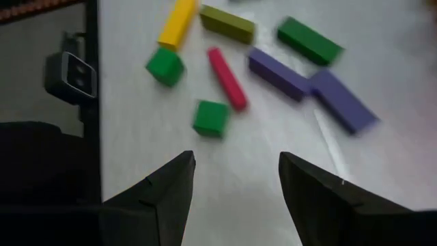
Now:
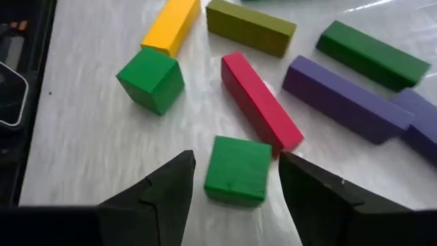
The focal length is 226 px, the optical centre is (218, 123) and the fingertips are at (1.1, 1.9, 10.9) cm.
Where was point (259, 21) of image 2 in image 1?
[233, 22]
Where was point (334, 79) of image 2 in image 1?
[275, 64]
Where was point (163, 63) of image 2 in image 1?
[170, 58]
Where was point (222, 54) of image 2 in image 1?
[210, 44]
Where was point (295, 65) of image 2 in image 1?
[253, 56]
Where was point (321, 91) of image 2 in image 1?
[268, 71]
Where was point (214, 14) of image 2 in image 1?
[205, 17]
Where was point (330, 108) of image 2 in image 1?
[274, 81]
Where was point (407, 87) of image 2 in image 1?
[324, 65]
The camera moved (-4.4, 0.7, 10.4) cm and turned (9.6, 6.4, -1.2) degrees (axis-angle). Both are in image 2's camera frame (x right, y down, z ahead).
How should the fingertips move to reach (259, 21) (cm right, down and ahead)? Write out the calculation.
Match in image 1: (233, 22)
Lens distortion: small
With the camera's turn undone = (233, 22) rotated by (-9.6, -6.4, 1.2) degrees = (209, 65)
Shift in x = 209 - 259 = -50 px
Pixels from centre = 209 - 218 = -9 px
Depth = (focal length * move right - pixels from centre * move ahead) / shift = (226 * (-4.4) - (-9) * 10.4) / (-50) = (-994.4 - (-93.6)) / (-50) = -900.8 / (-50) = 18.0 cm
Right of the camera = (x - centre x) * depth / focal length = (259 - 218) * 18.0 / 226 = 3.3 cm
Down from the camera = (y - centre y) * depth / focal length = (21 - 123) * 18.0 / 226 = -8.1 cm
From the fingertips = (right, down, depth) - fingertips = (3.3, -8.1, 18.0) - (1.1, 1.9, 10.9) = (2.2, -10.0, 7.1) cm
If I closed now, would that point be between the fingertips? no
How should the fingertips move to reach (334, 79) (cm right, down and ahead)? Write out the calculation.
Match in image 1: (275, 64)
Lens distortion: small
With the camera's turn undone = (275, 64) rotated by (-9.6, -6.4, 1.2) degrees = (248, 105)
Shift in x = 248 - 334 = -86 px
Pixels from centre = 248 - 218 = 30 px
Depth = (focal length * move right - pixels from centre * move ahead) / shift = (226 * (-4.4) - 30 * 10.4) / (-86) = (-994.4 - 312) / (-86) = -1306.4 / (-86) = 15.2 cm
Right of the camera = (x - centre x) * depth / focal length = (334 - 218) * 15.2 / 226 = 7.8 cm
Down from the camera = (y - centre y) * depth / focal length = (79 - 123) * 15.2 / 226 = -3.0 cm
From the fingertips = (right, down, depth) - fingertips = (7.8, -3.0, 15.2) - (1.1, 1.9, 10.9) = (6.7, -4.9, 4.3) cm
If I closed now, would that point be between the fingertips? no
